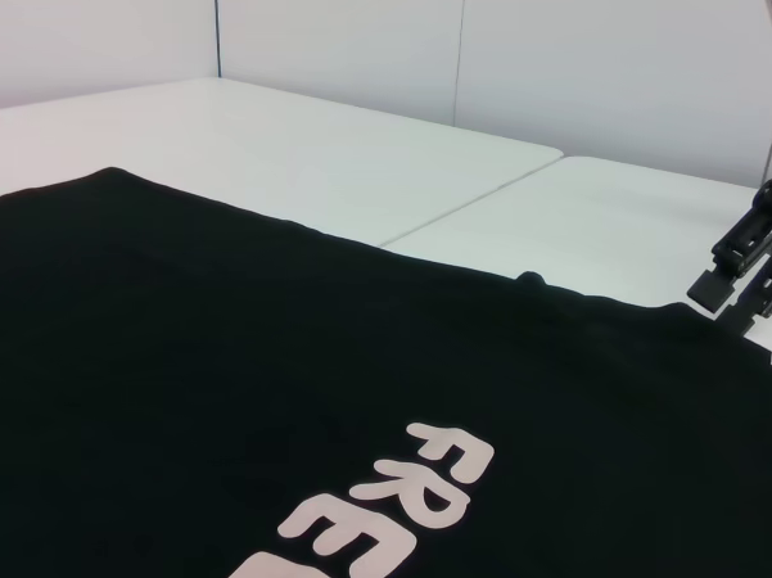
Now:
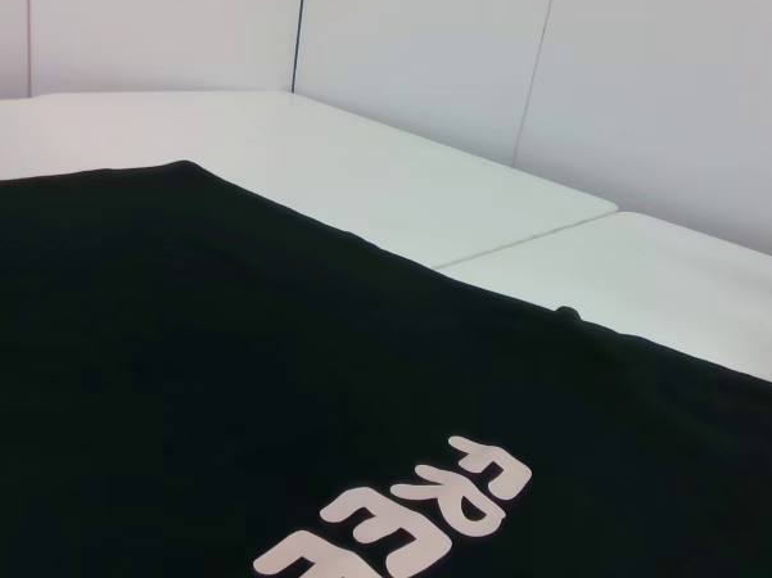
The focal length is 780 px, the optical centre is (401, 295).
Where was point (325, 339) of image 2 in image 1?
[272, 340]
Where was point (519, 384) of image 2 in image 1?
[475, 358]
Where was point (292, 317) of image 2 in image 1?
[235, 322]
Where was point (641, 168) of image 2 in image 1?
[581, 110]
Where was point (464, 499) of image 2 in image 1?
[426, 489]
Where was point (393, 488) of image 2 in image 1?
[352, 490]
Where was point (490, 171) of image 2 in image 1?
[430, 133]
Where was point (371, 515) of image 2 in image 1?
[331, 523]
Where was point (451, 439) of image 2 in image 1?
[409, 427]
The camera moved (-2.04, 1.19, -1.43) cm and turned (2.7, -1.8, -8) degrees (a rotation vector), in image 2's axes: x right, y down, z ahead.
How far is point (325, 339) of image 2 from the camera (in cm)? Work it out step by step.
In image 1: (272, 340)
Lens distortion: small
Without the rotation = (272, 340) rotated by (-2.7, 1.8, 8) degrees = (289, 360)
Disparity in x = 289 - 325 = -36 px
Pixels from centre = 289 - 401 = -112 px
Depth = (focal length × move right - pixels from centre × move ahead) / disparity = (780 × (-2.04) - (-112) × (-1.43)) / (-36) = (-1591.2 - 160.16) / (-36) = -1751.36 / (-36) = 48.6 cm
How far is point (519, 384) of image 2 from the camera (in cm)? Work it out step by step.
In image 1: (475, 358)
Lens distortion: small
Without the rotation = (475, 358) rotated by (-2.7, 1.8, 8) degrees = (488, 407)
Disparity in x = 488 - 519 = -31 px
Pixels from centre = 488 - 401 = 87 px
Depth = (focal length × move right - pixels from centre × move ahead) / disparity = (780 × (-2.04) - 87 × (-1.43)) / (-31) = (-1591.2 - (-124.41)) / (-31) = -1466.79 / (-31) = 47.3 cm
